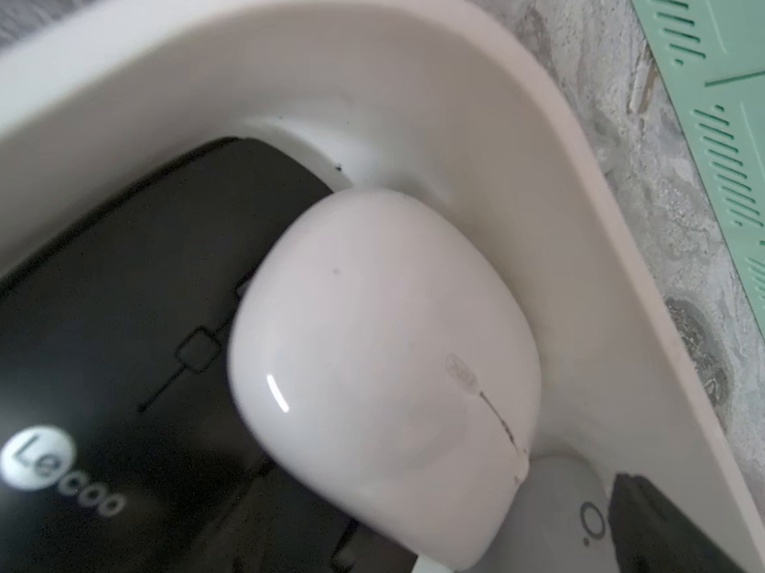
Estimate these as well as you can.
The separation between the fingertips and the white mouse near (382, 362) measures 34 mm.
From the end effector fingertips to the box near (313, 9) it is 89 mm.
The horizontal and vertical correction to target the black Lecoo mouse near (90, 405) is 60 mm to the left and 31 mm up.
The distance between the lens and the black Lecoo mouse near (90, 405) is 76 mm.
